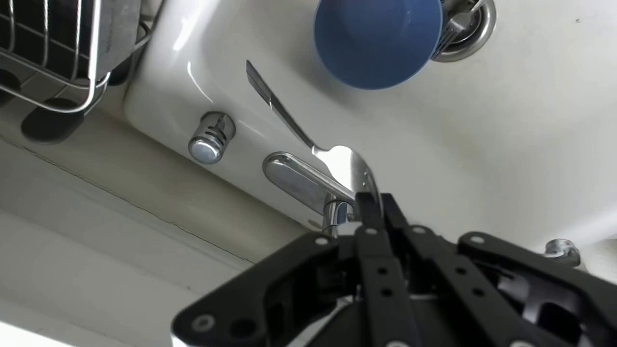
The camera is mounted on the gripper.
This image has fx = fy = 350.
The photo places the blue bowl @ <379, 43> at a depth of 21.5 inches.
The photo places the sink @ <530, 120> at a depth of 23.5 inches.
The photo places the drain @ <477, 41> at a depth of 20.9 inches.
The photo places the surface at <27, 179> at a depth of 15.8 inches.
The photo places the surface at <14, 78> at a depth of 14.0 inches.
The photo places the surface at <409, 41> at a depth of 20.8 inches.
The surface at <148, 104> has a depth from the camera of 17.1 inches.
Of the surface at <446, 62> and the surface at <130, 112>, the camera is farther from the surface at <446, 62>.
